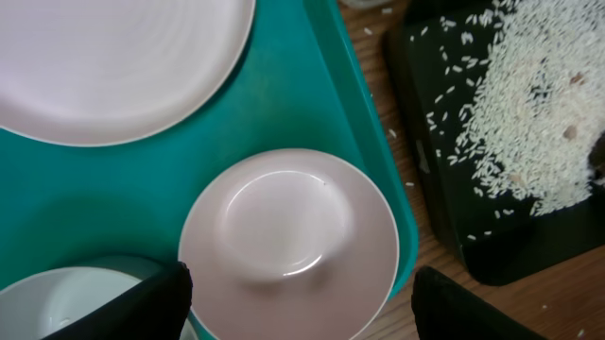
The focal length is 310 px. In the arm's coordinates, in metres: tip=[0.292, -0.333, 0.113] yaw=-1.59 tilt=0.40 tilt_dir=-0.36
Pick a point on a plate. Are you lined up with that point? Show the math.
Plate: at (104, 57)
Where the gripper would land: (278, 207)
Error right in the image ≈ -0.107 m
Error up in the image ≈ 0.095 m
Image right, in the arm's axes = (cos(yaw), sin(yaw)) = (cos(-1.59), sin(-1.59)) = (-0.019, -1.000)
Image up, in the arm's axes = (-sin(yaw), cos(yaw)) = (1.000, -0.019)
Move = error right · image right + error up · image up = -0.107 · (-0.019, -1.000) + 0.095 · (1.000, -0.019) = (0.097, 0.105) m
Target = tip + move = (0.292, -0.333) + (0.097, 0.105) = (0.389, -0.228) m
Distance to move = √(0.097² + 0.105²) = 0.143 m
Lined up (within 0.02 m)? 0.143 ≥ 0.02, so no
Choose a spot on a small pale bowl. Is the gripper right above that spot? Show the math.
Small pale bowl: at (287, 235)
Where the gripper would land: (278, 207)
Error right in the image ≈ 0.006 m
Error up in the image ≈ -0.020 m
Image right, in the arm's axes = (cos(yaw), sin(yaw)) = (cos(-1.59), sin(-1.59)) = (-0.019, -1.000)
Image up, in the arm's axes = (-sin(yaw), cos(yaw)) = (1.000, -0.019)
Move = error right · image right + error up · image up = 0.006 · (-0.019, -1.000) + (-0.020) · (1.000, -0.019) = (-0.020, -0.006) m
Target = tip + move = (0.292, -0.333) + (-0.020, -0.006) = (0.272, -0.339) m
Distance to move = √((-0.020)² + (-0.006)²) = 0.021 m
Lined up (within 0.02 m)? 0.021 ≥ 0.02, so no
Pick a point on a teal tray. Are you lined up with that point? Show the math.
Teal tray: at (95, 197)
Where the gripper would land: (278, 207)
Error right in the image ≈ -0.117 m
Error up in the image ≈ 0.008 m
Image right, in the arm's axes = (cos(yaw), sin(yaw)) = (cos(-1.59), sin(-1.59)) = (-0.019, -1.000)
Image up, in the arm's axes = (-sin(yaw), cos(yaw)) = (1.000, -0.019)
Move = error right · image right + error up · image up = -0.117 · (-0.019, -1.000) + 0.008 · (1.000, -0.019) = (0.010, 0.117) m
Target = tip + move = (0.292, -0.333) + (0.010, 0.117) = (0.302, -0.216) m
Distance to move = √(0.010² + 0.117²) = 0.117 m
Lined up (within 0.02 m)? 0.117 ≥ 0.02, so no
